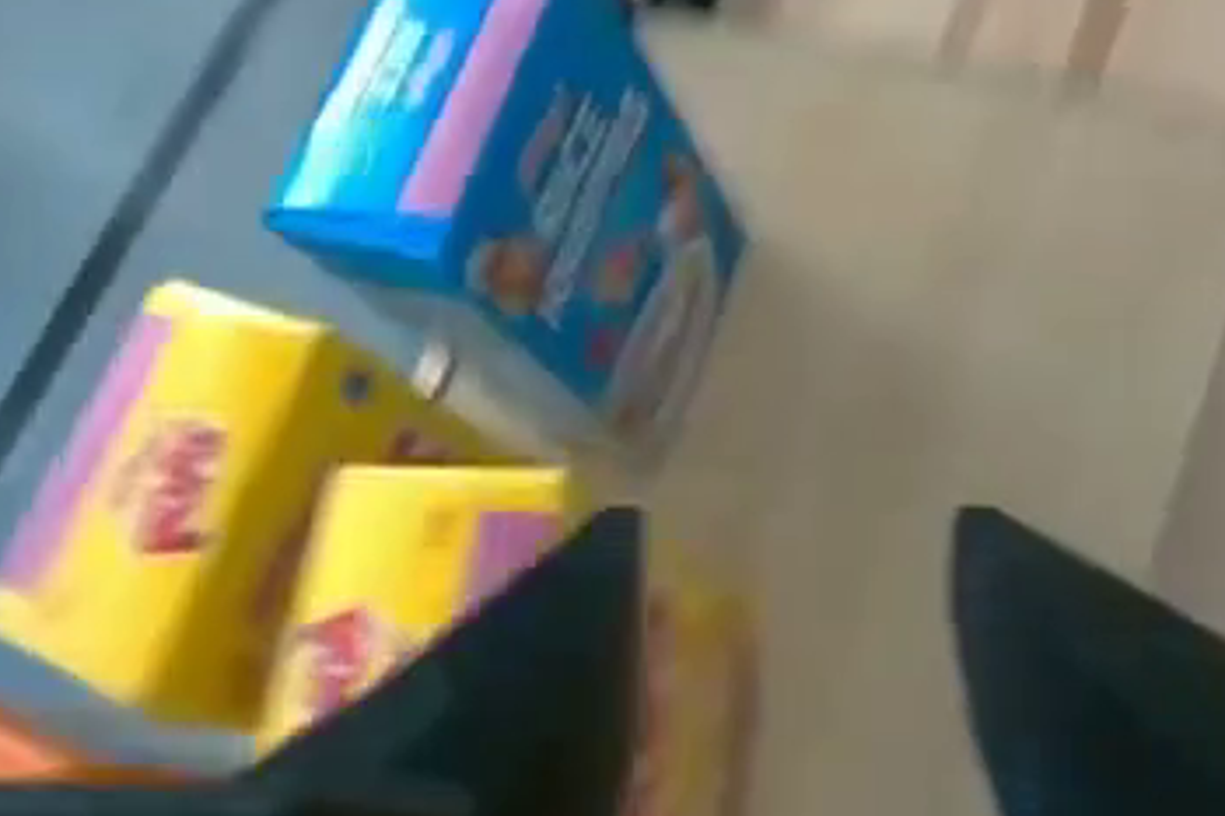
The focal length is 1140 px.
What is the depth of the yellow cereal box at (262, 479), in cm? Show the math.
Physical size ≈ 6.8 cm
Edge pixels: (134, 705), (340, 342)
Apparent size = sqrt((340 - 134)^2 + (705 - 342)^2) = 417 px
Distance from the camera = focal length * physical size / apparent size = 1140 * 6.8 / 417 = 18.6 cm
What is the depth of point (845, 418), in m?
0.293
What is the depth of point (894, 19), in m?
0.392
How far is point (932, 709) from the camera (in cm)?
26.0
